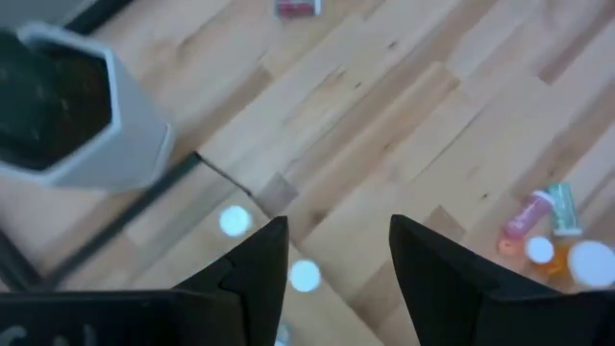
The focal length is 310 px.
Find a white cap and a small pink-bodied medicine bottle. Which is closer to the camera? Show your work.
White cap: at (539, 246), depth ≈ 31.8 cm
Small pink-bodied medicine bottle: at (536, 208), depth ≈ 37.0 cm
Comparison: 31.8 < 37.0
Closer to the camera: white cap
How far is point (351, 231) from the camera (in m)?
0.380
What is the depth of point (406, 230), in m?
0.091
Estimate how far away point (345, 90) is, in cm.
41.3
